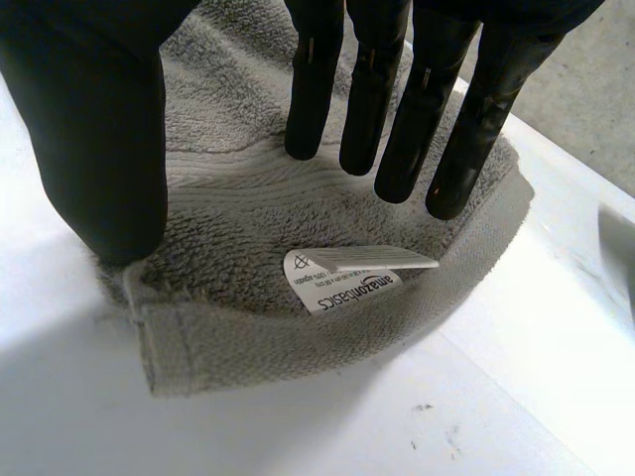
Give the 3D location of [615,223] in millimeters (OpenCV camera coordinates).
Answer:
(287, -11, 368)

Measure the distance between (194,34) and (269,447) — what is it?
162 mm

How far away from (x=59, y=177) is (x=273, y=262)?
0.218 ft

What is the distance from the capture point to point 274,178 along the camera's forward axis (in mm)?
150

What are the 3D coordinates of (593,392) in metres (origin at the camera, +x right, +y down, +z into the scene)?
(0.116, 0.065, 0.161)

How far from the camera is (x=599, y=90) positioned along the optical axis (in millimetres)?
518

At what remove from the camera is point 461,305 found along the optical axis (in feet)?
0.530

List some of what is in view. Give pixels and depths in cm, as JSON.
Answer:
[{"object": "white label", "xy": [342, 279], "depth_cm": 13.0}]

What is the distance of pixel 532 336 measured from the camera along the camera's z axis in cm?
17.0

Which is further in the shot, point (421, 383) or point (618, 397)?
point (618, 397)

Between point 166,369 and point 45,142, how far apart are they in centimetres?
5.2

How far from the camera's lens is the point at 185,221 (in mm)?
120

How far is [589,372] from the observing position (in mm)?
169

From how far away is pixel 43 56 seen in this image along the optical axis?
2.20 inches

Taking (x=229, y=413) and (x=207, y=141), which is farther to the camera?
(x=207, y=141)

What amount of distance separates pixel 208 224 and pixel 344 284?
4.8cm

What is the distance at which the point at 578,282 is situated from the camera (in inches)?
9.12

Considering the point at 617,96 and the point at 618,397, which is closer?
the point at 618,397
